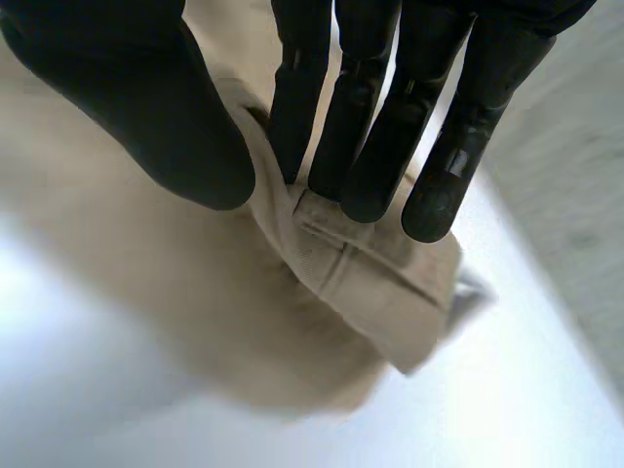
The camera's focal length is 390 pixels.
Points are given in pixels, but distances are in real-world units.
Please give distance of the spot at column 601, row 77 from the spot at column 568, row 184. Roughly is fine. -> about 13 cm
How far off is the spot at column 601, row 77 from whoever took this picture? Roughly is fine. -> about 43 cm
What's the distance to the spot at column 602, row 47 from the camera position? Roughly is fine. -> about 43 cm
